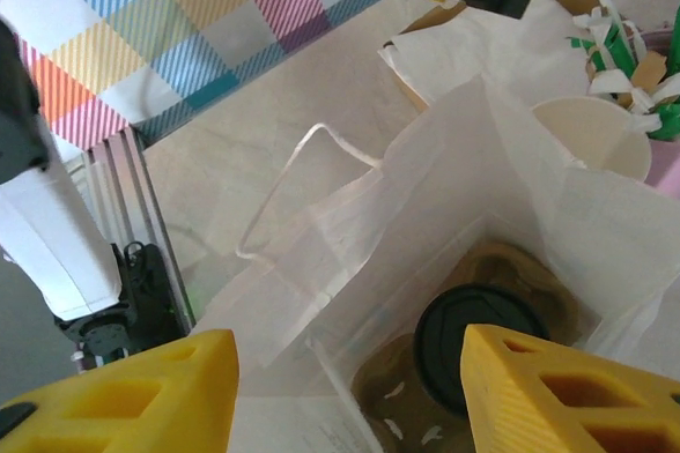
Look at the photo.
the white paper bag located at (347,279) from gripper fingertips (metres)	0.143
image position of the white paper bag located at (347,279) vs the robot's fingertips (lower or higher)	higher
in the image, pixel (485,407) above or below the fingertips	below
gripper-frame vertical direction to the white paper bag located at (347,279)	down
